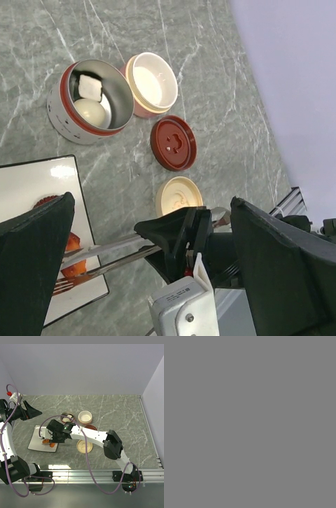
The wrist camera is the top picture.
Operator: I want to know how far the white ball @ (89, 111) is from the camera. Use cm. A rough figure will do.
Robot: Around 40cm.
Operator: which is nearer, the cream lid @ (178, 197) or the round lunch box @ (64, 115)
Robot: I'd say the round lunch box.
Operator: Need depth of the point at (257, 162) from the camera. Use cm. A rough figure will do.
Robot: I'd estimate 82cm.
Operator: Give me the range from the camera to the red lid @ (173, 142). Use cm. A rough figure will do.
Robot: Maybe 58cm.
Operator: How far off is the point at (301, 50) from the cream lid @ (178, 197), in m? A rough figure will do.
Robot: They're about 0.63m apart.
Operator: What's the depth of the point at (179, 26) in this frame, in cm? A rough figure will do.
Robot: Estimated at 68cm.
